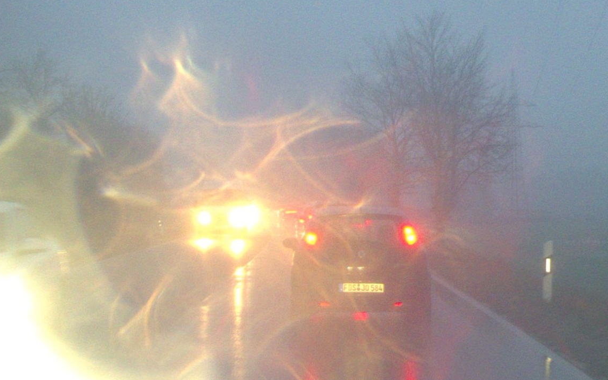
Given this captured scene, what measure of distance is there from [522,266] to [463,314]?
4.64 m

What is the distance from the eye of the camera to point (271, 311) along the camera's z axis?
20448 mm

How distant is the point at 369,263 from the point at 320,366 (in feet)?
4.18

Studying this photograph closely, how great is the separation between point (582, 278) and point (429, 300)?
473cm

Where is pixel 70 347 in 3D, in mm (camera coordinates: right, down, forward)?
(-2164, 1445, 16984)

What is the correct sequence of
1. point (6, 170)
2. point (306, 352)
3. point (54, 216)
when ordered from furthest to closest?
1. point (306, 352)
2. point (54, 216)
3. point (6, 170)

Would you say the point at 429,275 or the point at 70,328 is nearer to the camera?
the point at 70,328

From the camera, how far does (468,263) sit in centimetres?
2048

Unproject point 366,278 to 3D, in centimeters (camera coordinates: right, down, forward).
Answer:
(70, 99, 2043)

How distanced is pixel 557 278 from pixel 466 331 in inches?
183

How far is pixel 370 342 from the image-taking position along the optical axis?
20.4 m

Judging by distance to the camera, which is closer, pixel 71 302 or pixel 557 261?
pixel 71 302

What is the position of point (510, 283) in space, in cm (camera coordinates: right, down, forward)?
(280, 126, 2473)

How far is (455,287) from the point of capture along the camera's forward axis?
20.4 meters

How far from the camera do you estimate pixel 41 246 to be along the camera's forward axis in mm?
17091

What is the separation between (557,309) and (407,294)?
453cm

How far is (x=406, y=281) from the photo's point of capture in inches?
805

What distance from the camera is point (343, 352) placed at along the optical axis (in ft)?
67.0

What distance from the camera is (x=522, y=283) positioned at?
24.6m

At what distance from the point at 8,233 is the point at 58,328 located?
0.98 m

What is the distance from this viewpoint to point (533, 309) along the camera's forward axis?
80.6 ft

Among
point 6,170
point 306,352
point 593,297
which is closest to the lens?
point 6,170

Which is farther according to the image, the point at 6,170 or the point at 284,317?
the point at 284,317
